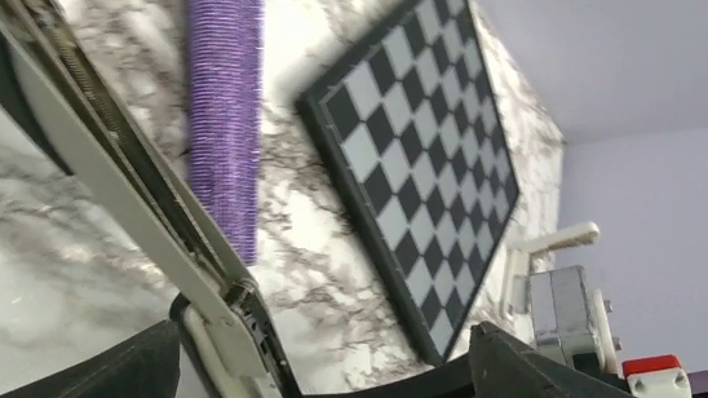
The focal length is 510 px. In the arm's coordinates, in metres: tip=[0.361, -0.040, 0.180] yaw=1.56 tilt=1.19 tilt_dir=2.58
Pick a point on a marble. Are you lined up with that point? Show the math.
Marble: pixel (40, 282)
Going straight down, the gripper lands at: (69, 314)
Error right in the picture ≈ -0.013 m
Error up in the picture ≈ 0.016 m
Picture right, in the arm's axes = (cos(yaw), sin(yaw)) = (cos(1.56), sin(1.56)) = (0.011, 1.000)
Picture up, in the arm's axes = (-sin(yaw), cos(yaw)) = (-1.000, 0.011)
Move = error right * picture right + error up * picture up = -0.013 * (0.011, 1.000) + 0.016 * (-1.000, 0.011) = (-0.016, -0.013) m
Goal = tip + move = (0.361, -0.040) + (-0.016, -0.013) = (0.345, -0.053) m
Length of the move = sqrt((-0.016)^2 + (-0.013)^2) = 0.021 m
Lined up (within 0.02 m)? 0.021 >= 0.02, so no
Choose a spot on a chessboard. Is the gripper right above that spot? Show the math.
Chessboard: pixel (402, 120)
Going straight down, the gripper lands at: (69, 314)
Error right in the picture ≈ 0.268 m
Error up in the picture ≈ 0.161 m
Picture right, in the arm's axes = (cos(yaw), sin(yaw)) = (cos(1.56), sin(1.56)) = (0.011, 1.000)
Picture up, in the arm's axes = (-sin(yaw), cos(yaw)) = (-1.000, 0.011)
Move = error right * picture right + error up * picture up = 0.268 * (0.011, 1.000) + 0.161 * (-1.000, 0.011) = (-0.158, 0.270) m
Goal = tip + move = (0.361, -0.040) + (-0.158, 0.270) = (0.203, 0.230) m
Length of the move = sqrt((-0.158)^2 + 0.270^2) = 0.313 m
Lined up (within 0.02 m)? 0.313 >= 0.02, so no
